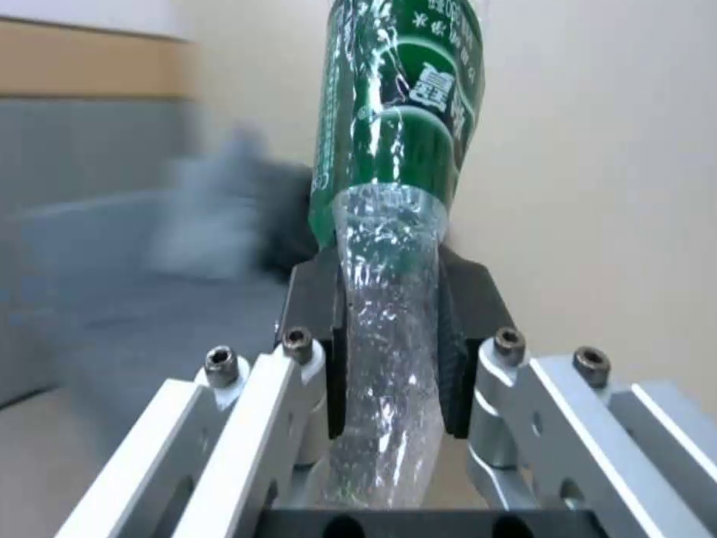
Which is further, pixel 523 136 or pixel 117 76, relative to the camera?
pixel 117 76

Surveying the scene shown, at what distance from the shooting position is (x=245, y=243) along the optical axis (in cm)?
119.0

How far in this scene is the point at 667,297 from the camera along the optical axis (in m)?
0.70

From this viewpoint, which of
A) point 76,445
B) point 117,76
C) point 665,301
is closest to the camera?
point 665,301

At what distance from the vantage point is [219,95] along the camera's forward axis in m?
1.65

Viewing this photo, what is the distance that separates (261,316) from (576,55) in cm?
74.3

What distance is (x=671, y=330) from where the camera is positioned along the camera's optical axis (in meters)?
0.71

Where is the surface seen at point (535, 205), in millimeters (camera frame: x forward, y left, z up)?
(838, -392, 105)

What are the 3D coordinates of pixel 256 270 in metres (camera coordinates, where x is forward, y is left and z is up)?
(1.204, 0.324, -0.004)

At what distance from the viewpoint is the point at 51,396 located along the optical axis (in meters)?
1.48

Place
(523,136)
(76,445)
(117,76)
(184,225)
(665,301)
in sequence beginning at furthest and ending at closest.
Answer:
(117,76) > (184,225) > (76,445) > (523,136) > (665,301)

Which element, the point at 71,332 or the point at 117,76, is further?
the point at 117,76

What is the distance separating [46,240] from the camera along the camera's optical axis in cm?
140.0

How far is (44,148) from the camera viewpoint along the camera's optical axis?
1506mm

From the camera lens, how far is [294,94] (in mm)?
1306

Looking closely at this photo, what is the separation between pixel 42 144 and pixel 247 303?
1.24 metres

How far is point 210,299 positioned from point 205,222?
1.066 feet

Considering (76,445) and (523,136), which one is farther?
(76,445)

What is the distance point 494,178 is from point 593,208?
21.1cm

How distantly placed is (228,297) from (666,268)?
0.97m

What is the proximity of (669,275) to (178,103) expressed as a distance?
196.3 centimetres

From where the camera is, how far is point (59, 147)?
1.54 meters

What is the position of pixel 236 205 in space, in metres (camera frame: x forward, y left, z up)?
(1.206, 0.389, 0.151)
